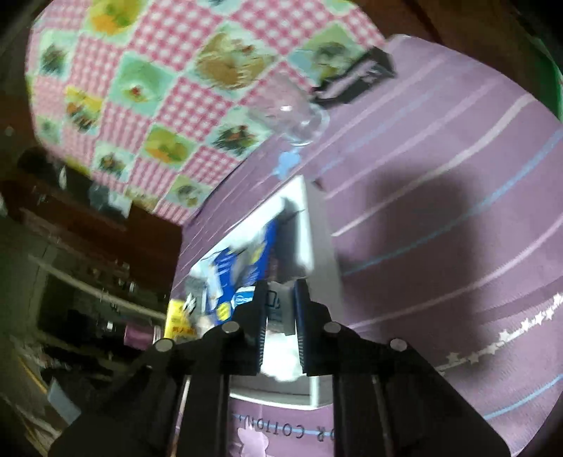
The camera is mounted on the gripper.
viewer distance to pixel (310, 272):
144 millimetres
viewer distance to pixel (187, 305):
282 millimetres
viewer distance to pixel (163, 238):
834 millimetres
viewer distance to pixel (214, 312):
212 millimetres
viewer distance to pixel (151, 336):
326 millimetres
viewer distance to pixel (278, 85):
234 millimetres
